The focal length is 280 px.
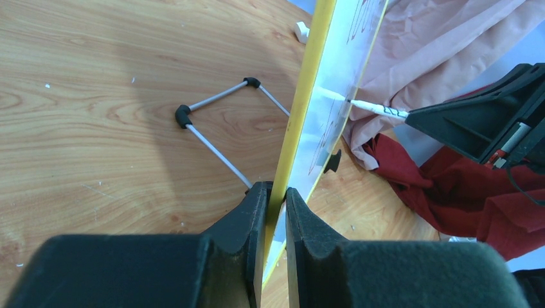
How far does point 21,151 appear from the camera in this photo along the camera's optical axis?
0.162 metres

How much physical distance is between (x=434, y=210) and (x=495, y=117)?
347 mm

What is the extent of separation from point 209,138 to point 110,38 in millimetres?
124

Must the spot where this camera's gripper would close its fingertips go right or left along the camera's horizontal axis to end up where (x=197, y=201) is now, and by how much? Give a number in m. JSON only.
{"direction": "left", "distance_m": 0.065}

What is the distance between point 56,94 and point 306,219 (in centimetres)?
20.1

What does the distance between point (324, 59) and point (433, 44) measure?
0.385m

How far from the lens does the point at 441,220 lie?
54.2 cm

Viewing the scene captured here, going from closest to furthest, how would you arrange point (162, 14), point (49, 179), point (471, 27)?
point (49, 179) < point (162, 14) < point (471, 27)

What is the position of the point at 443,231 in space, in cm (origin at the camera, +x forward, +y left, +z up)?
(54.4, -32.9, -14.8)

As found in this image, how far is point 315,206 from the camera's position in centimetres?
33.9

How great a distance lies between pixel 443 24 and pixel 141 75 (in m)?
0.502

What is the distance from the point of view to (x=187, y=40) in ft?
1.051

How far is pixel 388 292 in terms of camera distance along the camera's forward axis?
0.099 feet

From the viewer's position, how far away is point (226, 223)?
90 mm

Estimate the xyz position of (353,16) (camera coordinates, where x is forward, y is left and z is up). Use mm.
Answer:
(143, -39, 73)

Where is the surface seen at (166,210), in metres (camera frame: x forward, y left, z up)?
(0.207, 0.083, -0.040)

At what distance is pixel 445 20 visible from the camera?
19.08 inches

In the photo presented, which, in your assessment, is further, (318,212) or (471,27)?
(471,27)

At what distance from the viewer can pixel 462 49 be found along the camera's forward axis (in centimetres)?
39.2

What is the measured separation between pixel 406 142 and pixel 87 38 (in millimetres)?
713

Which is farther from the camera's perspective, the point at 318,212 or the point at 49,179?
the point at 318,212

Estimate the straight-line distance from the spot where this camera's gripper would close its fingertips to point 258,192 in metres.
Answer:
0.024

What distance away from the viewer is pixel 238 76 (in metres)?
0.359

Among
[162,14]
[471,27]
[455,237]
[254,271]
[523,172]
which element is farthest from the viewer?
[455,237]

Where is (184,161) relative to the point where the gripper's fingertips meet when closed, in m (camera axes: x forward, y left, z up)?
(0.090, 0.079, 0.015)

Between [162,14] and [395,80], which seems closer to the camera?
[162,14]

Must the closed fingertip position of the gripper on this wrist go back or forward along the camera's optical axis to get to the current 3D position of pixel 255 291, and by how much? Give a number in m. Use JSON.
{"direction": "back", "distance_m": 0.069}
